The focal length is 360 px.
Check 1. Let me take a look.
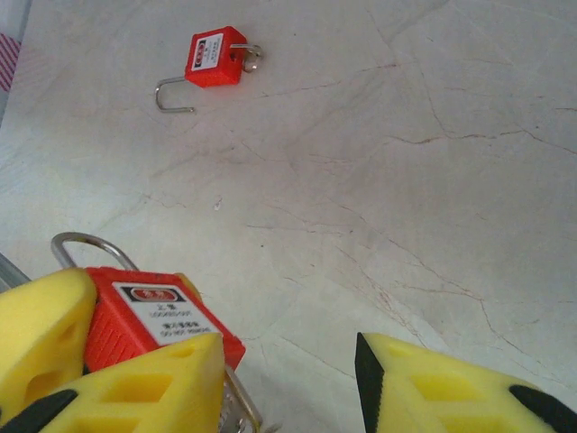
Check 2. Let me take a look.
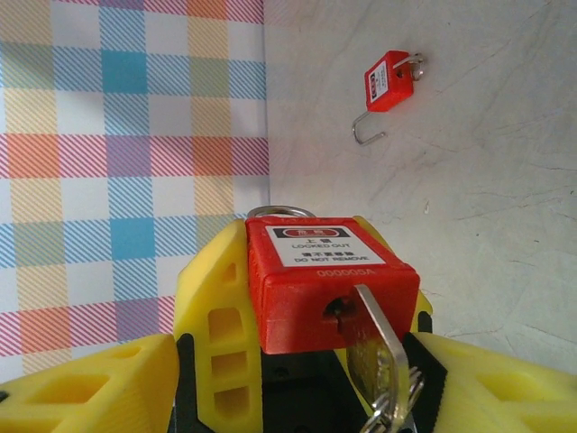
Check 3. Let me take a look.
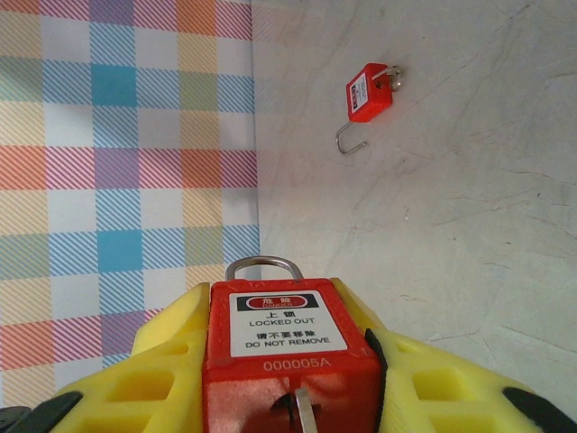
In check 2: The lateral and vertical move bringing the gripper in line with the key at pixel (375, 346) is 17 mm to the right and 19 mm up.
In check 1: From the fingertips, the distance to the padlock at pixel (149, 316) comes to 43 mm.
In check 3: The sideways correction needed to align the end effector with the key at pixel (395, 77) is 93 mm to the right.
